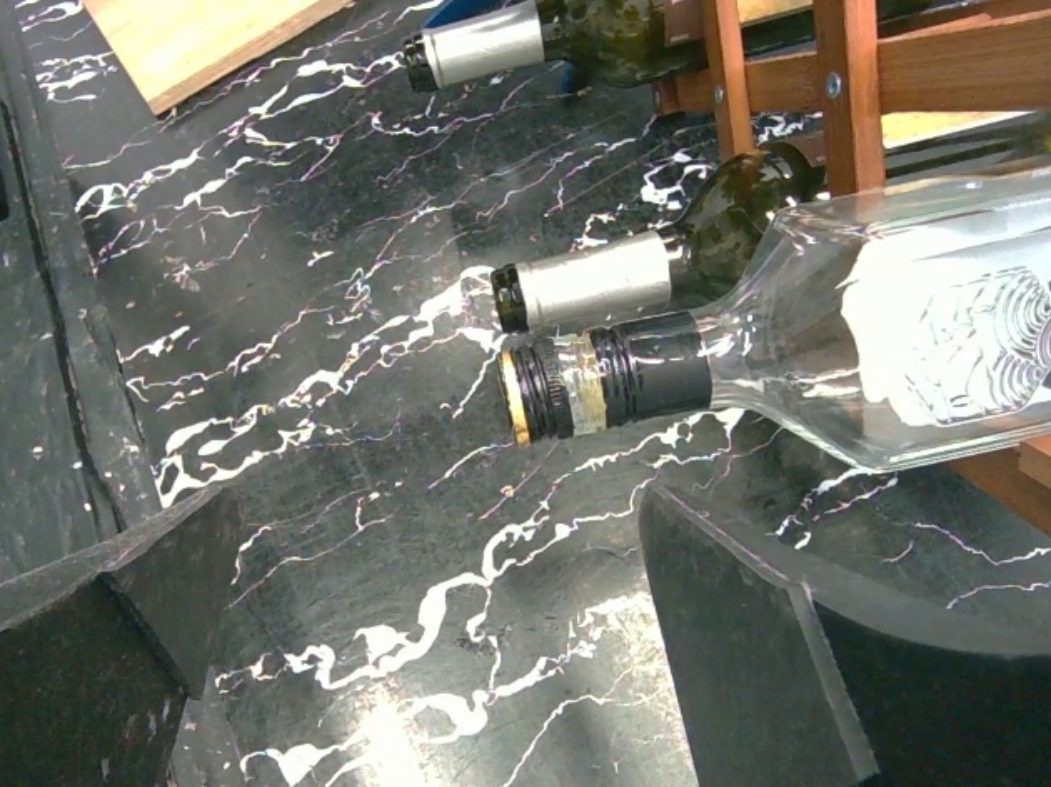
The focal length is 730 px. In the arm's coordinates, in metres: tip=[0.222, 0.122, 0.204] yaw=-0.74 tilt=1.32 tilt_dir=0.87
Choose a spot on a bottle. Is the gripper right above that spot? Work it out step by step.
Bottle: at (886, 337)
Spot straight below the gripper: (508, 636)
Error right in the picture ≈ 0.105 m
Error up in the picture ≈ 0.041 m
Picture right, in the arm's axes = (cos(yaw), sin(yaw)) = (cos(-0.74), sin(-0.74)) = (0.738, -0.674)
Picture up, in the arm's axes = (-sin(yaw), cos(yaw)) = (0.674, 0.738)
Move = error right × picture right + error up × picture up = 0.105 × (0.738, -0.674) + 0.041 × (0.674, 0.738) = (0.105, -0.041) m
Goal = tip + move = (0.222, 0.122) + (0.105, -0.041) = (0.327, 0.081) m
Distance to move = √(0.105² + (-0.041)²) = 0.113 m
Lined up (within 0.02 m)? 0.113 ≥ 0.02, so no
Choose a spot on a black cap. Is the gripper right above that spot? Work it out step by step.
Black cap: at (414, 49)
Spot straight below the gripper: (508, 636)
Error right in the picture ≈ -0.026 m
Error up in the picture ≈ 0.269 m
Picture right, in the arm's axes = (cos(yaw), sin(yaw)) = (cos(-0.74), sin(-0.74)) = (0.738, -0.674)
Picture up, in the arm's axes = (-sin(yaw), cos(yaw)) = (0.674, 0.738)
Move = error right × picture right + error up × picture up = -0.026 × (0.738, -0.674) + 0.269 × (0.674, 0.738) = (0.162, 0.216) m
Goal = tip + move = (0.222, 0.122) + (0.162, 0.216) = (0.384, 0.338) m
Distance to move = √(0.162² + 0.216²) = 0.270 m
Lined up (within 0.02 m)? 0.270 ≥ 0.02, so no
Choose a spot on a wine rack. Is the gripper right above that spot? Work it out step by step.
Wine rack: at (1000, 54)
Spot straight below the gripper: (508, 636)
Error right in the picture ≈ 0.134 m
Error up in the picture ≈ 0.097 m
Picture right, in the arm's axes = (cos(yaw), sin(yaw)) = (cos(-0.74), sin(-0.74)) = (0.738, -0.674)
Picture up, in the arm's axes = (-sin(yaw), cos(yaw)) = (0.674, 0.738)
Move = error right × picture right + error up × picture up = 0.134 × (0.738, -0.674) + 0.097 × (0.674, 0.738) = (0.164, -0.019) m
Goal = tip + move = (0.222, 0.122) + (0.164, -0.019) = (0.386, 0.103) m
Distance to move = √(0.164² + (-0.019)²) = 0.165 m
Lined up (within 0.02 m)? 0.165 ≥ 0.02, so no
